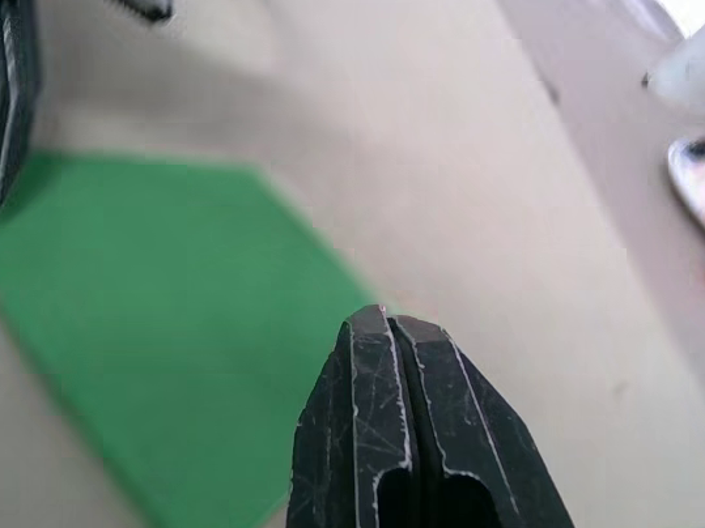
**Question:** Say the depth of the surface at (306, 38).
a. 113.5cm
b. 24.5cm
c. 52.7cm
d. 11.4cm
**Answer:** b

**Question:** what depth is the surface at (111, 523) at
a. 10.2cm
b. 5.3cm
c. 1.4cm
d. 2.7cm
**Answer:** a

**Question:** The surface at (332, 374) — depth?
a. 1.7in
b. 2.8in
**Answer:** b

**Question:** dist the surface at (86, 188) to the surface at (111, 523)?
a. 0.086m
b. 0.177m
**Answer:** a

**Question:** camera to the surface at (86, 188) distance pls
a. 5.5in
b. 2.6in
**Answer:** a

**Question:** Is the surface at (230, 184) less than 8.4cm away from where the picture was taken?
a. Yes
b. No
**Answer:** b

